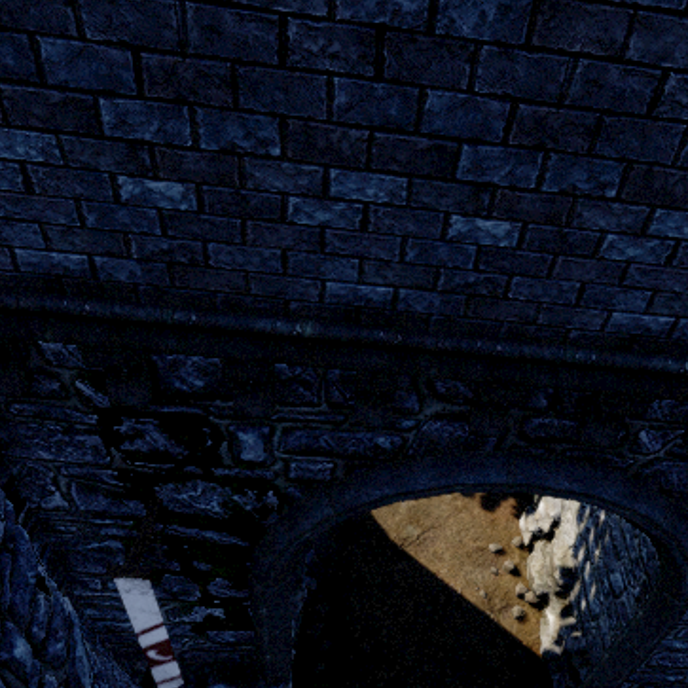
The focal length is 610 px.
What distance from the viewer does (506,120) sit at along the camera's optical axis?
10.2 ft

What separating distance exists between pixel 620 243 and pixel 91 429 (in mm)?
4761

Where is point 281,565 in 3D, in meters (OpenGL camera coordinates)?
(-0.64, -2.42, -6.72)

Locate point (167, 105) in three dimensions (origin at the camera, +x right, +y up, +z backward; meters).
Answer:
(-0.88, 1.22, -3.27)

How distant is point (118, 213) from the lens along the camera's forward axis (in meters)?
3.72

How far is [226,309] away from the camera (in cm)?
412

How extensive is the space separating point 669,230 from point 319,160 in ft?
6.81

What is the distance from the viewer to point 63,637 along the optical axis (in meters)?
5.49

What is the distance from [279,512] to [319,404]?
1742 mm

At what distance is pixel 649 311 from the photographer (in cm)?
377

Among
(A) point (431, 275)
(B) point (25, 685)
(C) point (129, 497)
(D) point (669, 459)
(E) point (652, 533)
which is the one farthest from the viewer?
(C) point (129, 497)

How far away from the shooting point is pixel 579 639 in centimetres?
975

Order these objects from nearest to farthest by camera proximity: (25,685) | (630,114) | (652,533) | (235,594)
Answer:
(630,114) < (25,685) < (652,533) < (235,594)

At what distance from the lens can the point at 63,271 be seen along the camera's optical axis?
4.05m

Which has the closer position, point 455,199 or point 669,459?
point 455,199

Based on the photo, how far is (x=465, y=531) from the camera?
12.9 m

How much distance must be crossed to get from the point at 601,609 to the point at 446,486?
5.58 metres

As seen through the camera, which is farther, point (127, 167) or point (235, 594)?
point (235, 594)

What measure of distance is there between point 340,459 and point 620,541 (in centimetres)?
546

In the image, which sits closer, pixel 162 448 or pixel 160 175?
pixel 160 175

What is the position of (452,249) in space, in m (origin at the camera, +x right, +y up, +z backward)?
(0.67, 0.57, -3.63)

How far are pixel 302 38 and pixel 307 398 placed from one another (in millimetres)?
3036

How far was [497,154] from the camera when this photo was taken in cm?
322
